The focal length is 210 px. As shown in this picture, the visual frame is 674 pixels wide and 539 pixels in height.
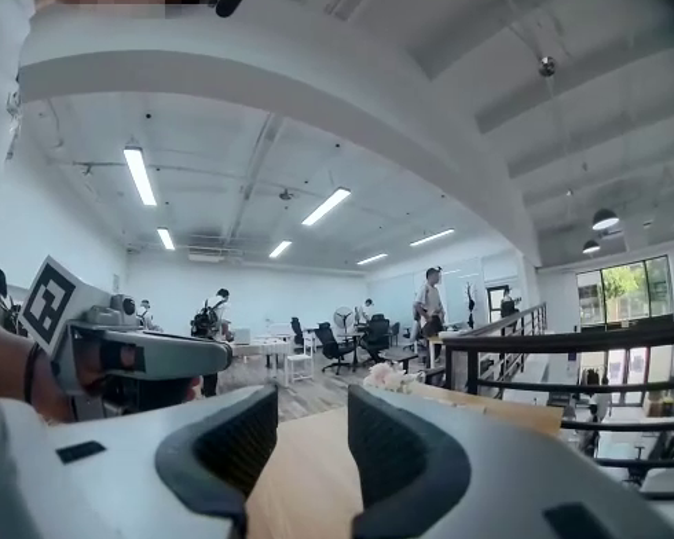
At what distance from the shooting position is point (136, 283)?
4.09 m

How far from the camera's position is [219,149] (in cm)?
236.3

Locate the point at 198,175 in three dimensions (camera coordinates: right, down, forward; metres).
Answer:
(-2.168, -1.568, 2.790)

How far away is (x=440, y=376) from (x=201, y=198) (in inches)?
177.16

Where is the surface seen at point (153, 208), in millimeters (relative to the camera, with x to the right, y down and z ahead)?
(-3563, -1302, 3149)

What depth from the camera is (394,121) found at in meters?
1.06

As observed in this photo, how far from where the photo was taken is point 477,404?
66.7 cm

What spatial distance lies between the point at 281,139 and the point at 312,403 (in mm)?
3645

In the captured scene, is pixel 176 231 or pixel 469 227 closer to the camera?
pixel 176 231

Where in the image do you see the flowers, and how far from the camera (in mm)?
(391, 378), 481 mm

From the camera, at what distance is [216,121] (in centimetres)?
194.6

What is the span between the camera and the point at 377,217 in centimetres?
547.0

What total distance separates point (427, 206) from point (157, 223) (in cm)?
642.8

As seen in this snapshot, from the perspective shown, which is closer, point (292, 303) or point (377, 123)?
point (377, 123)

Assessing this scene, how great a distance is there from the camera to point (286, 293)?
19.245ft

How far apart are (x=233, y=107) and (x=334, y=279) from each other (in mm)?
5286

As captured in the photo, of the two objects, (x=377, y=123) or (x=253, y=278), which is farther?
(x=253, y=278)

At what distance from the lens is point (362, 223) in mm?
5651
